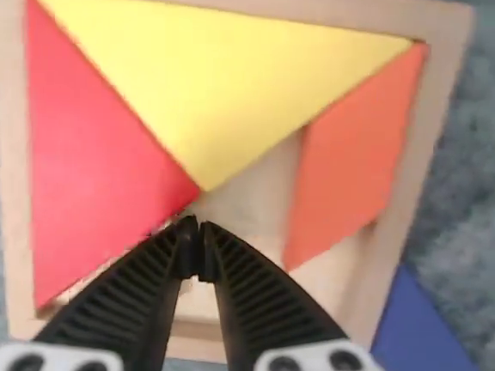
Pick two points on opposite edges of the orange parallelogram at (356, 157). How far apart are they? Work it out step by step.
True size ~ 2.8 cm
Edge pixels: (302, 144), (395, 167)
Apparent size = sqrt((395 - 302)**2 + (167 - 144)**2) = 96 px
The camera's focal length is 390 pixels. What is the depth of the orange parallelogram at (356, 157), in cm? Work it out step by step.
Depth = focal length * true size / apparent size = 390 * 2.8 / 96 = 11.4 cm
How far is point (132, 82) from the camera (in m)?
0.104
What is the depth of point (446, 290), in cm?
13.1
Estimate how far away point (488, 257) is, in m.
0.127
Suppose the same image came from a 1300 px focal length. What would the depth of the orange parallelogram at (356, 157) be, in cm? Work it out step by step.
Depth = focal length * true size / apparent size = 1300 * 2.8 / 96 = 37.9 cm
